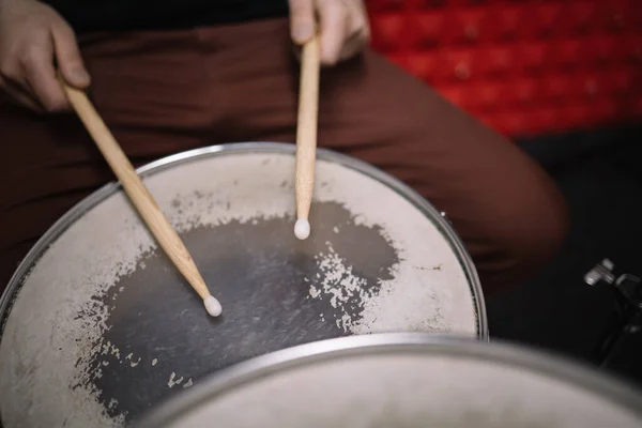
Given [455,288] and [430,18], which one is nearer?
[455,288]

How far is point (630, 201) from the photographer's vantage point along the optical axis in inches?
48.9

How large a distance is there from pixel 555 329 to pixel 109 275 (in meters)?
0.90

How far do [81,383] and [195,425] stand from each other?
209 mm

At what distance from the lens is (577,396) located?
272 mm

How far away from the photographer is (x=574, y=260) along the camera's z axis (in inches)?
44.2

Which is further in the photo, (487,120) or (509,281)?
(487,120)

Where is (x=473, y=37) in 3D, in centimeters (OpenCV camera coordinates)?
(39, -45, 120)

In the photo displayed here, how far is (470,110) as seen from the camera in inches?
52.0

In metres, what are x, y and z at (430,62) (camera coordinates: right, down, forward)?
(0.29, -0.40, 1.23)

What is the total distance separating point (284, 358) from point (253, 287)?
20 cm

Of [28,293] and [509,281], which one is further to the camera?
[509,281]

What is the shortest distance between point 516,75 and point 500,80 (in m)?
0.04

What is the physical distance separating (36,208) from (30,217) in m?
0.02

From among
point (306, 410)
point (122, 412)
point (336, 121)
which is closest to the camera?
point (306, 410)

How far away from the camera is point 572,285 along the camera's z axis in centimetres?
107

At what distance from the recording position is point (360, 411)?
29 cm

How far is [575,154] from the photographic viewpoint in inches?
53.1

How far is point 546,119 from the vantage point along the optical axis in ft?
4.45

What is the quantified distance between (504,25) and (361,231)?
3.05 ft

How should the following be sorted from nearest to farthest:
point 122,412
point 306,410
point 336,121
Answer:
1. point 306,410
2. point 122,412
3. point 336,121

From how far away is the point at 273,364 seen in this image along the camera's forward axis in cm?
28

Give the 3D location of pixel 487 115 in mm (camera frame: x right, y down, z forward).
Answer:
(478, -284, 1332)
